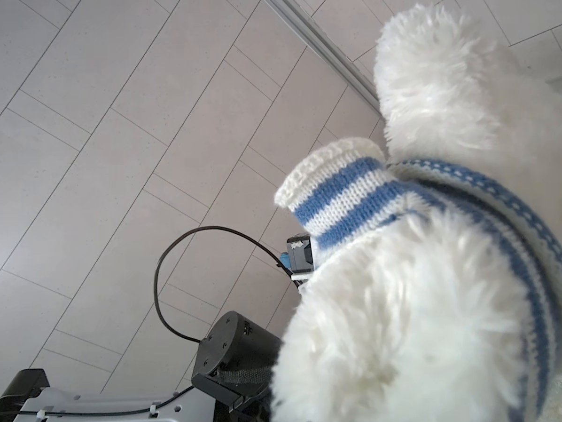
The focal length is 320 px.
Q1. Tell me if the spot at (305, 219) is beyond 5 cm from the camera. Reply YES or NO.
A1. YES

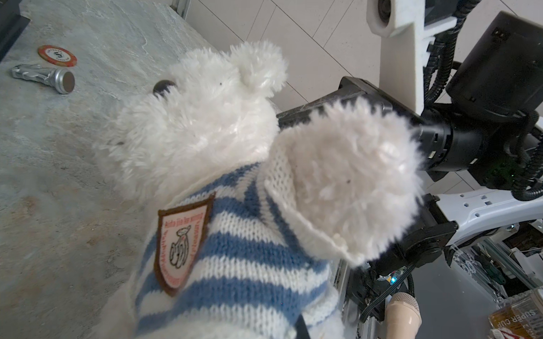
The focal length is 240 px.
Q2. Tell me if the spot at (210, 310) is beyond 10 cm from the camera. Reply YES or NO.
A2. NO

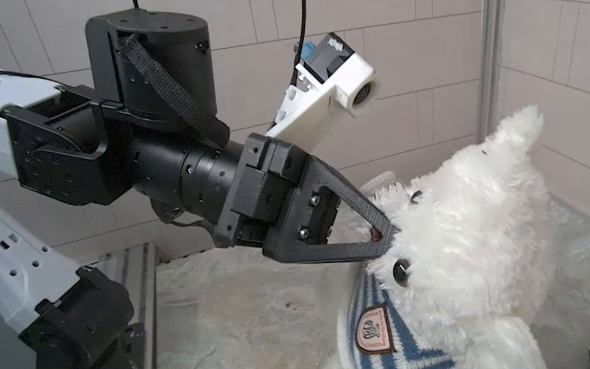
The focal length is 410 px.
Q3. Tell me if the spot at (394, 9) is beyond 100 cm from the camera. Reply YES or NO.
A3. NO

